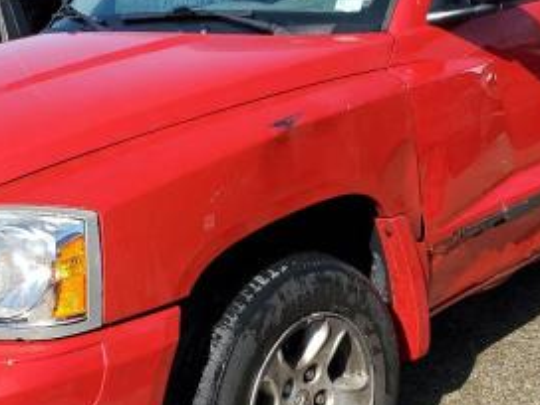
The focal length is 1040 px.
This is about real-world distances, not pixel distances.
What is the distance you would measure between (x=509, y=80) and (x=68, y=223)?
168 cm

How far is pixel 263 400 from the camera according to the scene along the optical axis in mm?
2674

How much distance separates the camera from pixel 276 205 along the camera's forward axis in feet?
8.34

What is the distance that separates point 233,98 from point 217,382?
2.28ft

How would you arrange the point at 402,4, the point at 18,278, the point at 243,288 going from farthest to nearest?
the point at 402,4 > the point at 243,288 > the point at 18,278

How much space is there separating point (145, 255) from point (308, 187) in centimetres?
54

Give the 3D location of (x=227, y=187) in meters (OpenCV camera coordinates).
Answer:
(-0.10, -0.03, 2.41)

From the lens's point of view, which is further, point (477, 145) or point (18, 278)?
point (477, 145)

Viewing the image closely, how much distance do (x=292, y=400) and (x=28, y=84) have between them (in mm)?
1082

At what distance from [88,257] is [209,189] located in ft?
1.14

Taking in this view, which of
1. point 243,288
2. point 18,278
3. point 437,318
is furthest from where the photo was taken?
point 437,318

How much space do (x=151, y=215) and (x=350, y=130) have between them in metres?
0.70

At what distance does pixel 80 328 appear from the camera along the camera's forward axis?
2.18 m

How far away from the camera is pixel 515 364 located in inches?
154

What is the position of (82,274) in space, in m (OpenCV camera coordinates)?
(-0.40, 0.15, 2.18)

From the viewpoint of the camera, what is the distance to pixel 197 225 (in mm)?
2350

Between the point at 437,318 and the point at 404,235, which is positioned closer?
the point at 404,235

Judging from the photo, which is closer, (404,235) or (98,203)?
(98,203)

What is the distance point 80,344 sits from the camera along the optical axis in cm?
217

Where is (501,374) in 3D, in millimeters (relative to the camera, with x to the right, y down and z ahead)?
(852, 634, 3827)

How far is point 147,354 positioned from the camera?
2256 millimetres

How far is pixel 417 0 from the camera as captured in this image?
122 inches

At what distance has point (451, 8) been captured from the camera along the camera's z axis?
3.20 metres
